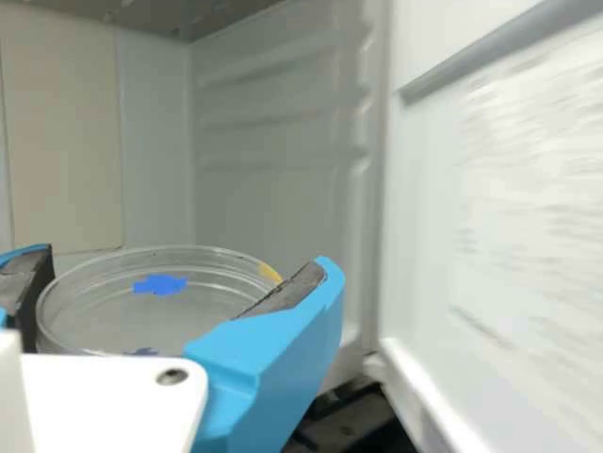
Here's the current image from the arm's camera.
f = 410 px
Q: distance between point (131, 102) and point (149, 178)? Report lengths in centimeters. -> 8.4 cm.
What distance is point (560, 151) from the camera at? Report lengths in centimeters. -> 13.2 cm.
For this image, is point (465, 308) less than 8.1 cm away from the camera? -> No.
